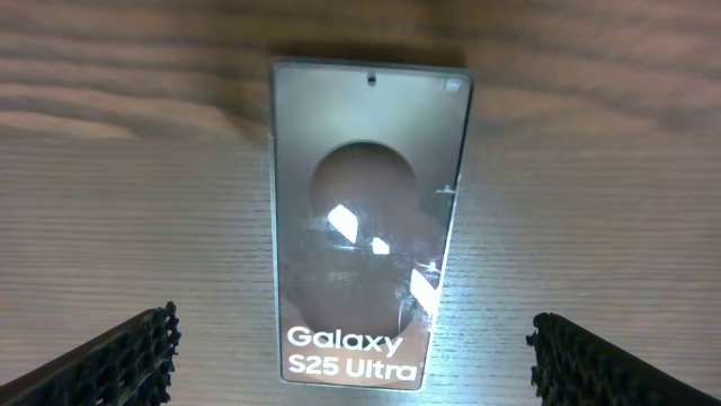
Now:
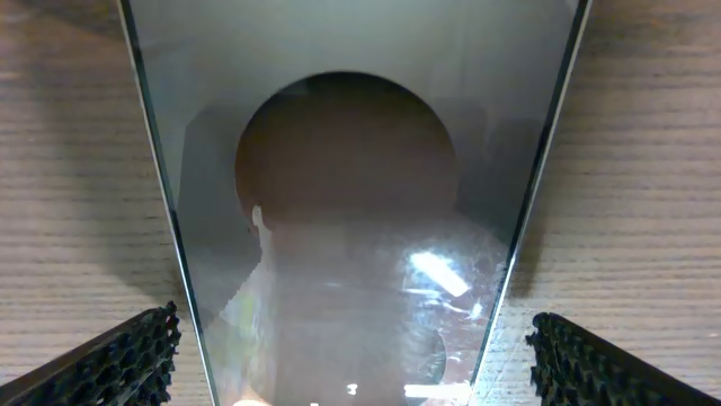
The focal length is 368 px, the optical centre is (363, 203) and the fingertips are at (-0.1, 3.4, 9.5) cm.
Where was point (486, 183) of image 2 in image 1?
[431, 195]
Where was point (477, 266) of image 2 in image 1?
[430, 239]
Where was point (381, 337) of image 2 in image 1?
[379, 282]
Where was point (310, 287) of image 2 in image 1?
[338, 252]
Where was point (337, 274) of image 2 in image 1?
[356, 243]
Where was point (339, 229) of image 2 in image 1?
[356, 219]
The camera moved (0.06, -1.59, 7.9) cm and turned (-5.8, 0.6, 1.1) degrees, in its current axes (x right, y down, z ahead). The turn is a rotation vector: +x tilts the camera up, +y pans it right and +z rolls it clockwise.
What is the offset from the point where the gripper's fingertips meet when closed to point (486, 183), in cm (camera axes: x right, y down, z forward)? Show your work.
In image 1: (431, 195)
Lens distortion: small
With the camera's turn undone = (431, 195) rotated by (5.8, -0.6, -1.1) degrees = (427, 156)
Parallax in x = 427 - 486 = -59 px
Pixels from centre = 427 - 363 = 64 px
Depth = (focal length · move right - pixels from centre · move ahead) / parallax = (368 · 0.06 - 64 · 7.9) / (-59) = (22.08 - 505.6) / (-59) = -483.52 / (-59) = 8.2 cm
Right of the camera = (x - centre x) · depth / focal length = (486 - 363) · 8.2 / 368 = 2.7 cm
Down from the camera = (y - centre y) · depth / focal length = (183 - 203) · 8.2 / 368 = -0.4 cm
From the fingertips = (right, down, depth) - fingertips = (2.7, -0.4, 8.2) - (-0.1, 3.4, 9.5) = (2.8, -3.8, -1.3) cm
Would closing now pinch that exact spot? no
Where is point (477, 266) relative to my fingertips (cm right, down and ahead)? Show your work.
In image 1: (430, 239)
Lens distortion: small
With the camera's turn undone = (430, 239) rotated by (5.8, -0.6, -1.1) degrees = (426, 200)
Parallax in y = 200 - 266 = -66 px
Pixels from centre = 200 - 203 = -3 px
Depth = (focal length · move down - pixels from centre · move ahead) / parallax = (368 · (-1.59) - (-3) · 7.9) / (-66) = (-585.12 - (-23.7)) / (-66) = -561.42 / (-66) = 8.5 cm
Right of the camera = (x - centre x) · depth / focal length = (477 - 363) · 8.5 / 368 = 2.6 cm
Down from the camera = (y - centre y) · depth / focal length = (266 - 203) · 8.5 / 368 = 1.5 cm
From the fingertips = (right, down, depth) - fingertips = (2.6, 1.5, 8.5) - (-0.1, 3.4, 9.5) = (2.7, -1.9, -1.0) cm
Would closing now pinch that exact spot? no
